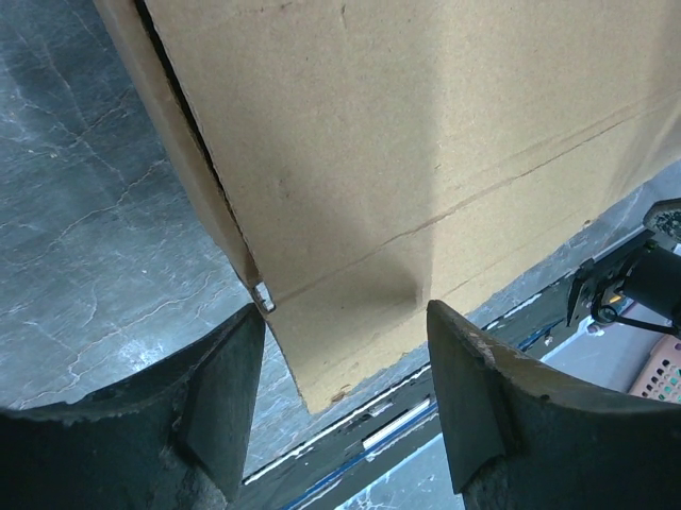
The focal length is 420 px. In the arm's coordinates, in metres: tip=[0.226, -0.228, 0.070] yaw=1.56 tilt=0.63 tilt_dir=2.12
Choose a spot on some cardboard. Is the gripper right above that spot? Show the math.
Cardboard: pixel (408, 149)
Where the gripper would land: (340, 307)
Error right in the image ≈ 0.012 m
Error up in the image ≈ 0.061 m
Image right, in the arm's axes = (cos(yaw), sin(yaw)) = (cos(1.56), sin(1.56)) = (0.011, 1.000)
Image up, in the arm's axes = (-sin(yaw), cos(yaw)) = (-1.000, 0.011)
Move = error right × image right + error up × image up = 0.012 × (0.011, 1.000) + 0.061 × (-1.000, 0.011) = (-0.061, 0.013) m
New position = tip + move = (0.226, -0.228) + (-0.061, 0.013) = (0.165, -0.215) m
Distance to move = √((-0.061)² + 0.013²) = 0.062 m
Lined up (within 0.02 m)? 0.062 ≥ 0.02, so no
